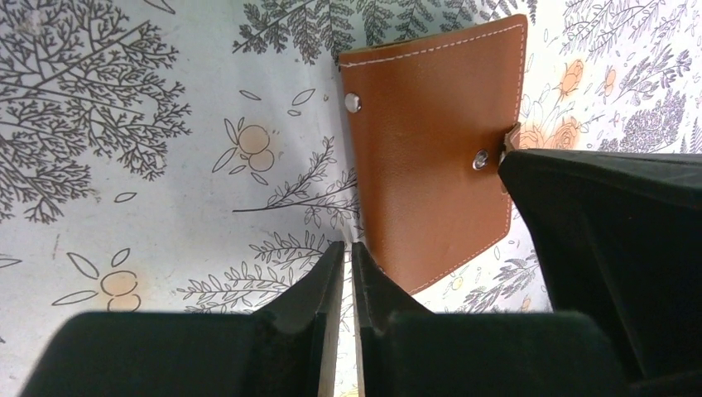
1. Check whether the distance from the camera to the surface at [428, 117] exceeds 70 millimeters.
Yes
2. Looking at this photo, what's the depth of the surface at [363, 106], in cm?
11.8 centimeters
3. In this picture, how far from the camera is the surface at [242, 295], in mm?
135 millimeters
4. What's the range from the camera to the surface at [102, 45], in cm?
8.7 centimeters
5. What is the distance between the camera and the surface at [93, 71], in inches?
3.5 inches
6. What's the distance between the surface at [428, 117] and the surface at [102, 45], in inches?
4.0 inches
